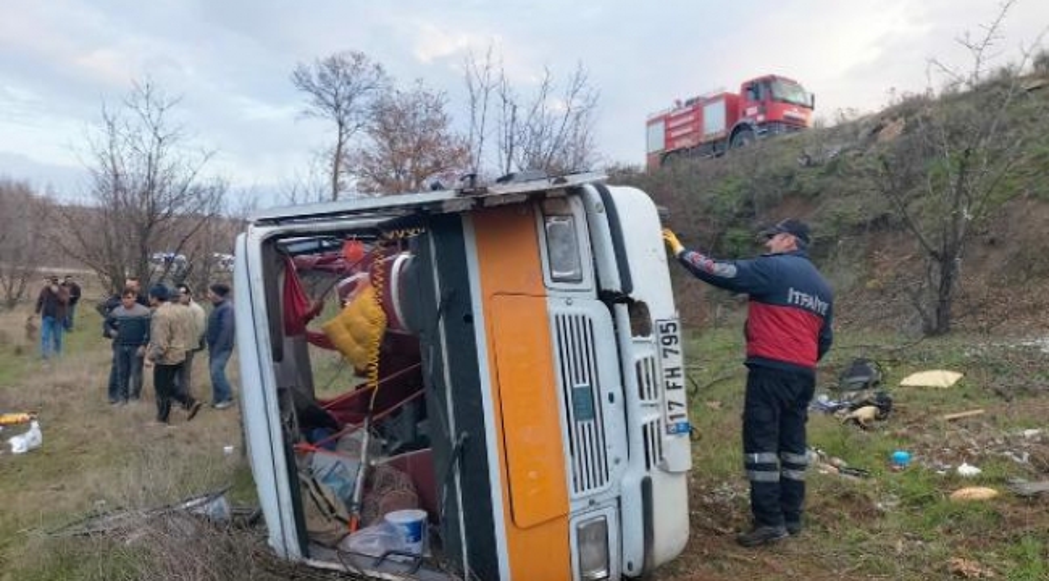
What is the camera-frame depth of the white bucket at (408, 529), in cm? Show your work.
Edge pixels: (415, 508), (415, 554)
Real size across the view ≈ 20.1 cm
Apparent size = 554 - 508 = 46 px
Focal length ≈ 810 px
Distance from the camera = focal length · real size / apparent size = 810 · 20.1 / 46 = 353.9 cm
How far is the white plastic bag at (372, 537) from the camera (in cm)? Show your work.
Edge pixels: (344, 550), (398, 533)
Real size across the view ≈ 25.5 cm
Apparent size = √((398 - 344)² + (550 - 533)²) = 57 px
Distance from the camera = focal length · real size / apparent size = 810 · 25.5 / 57 = 362.4 cm
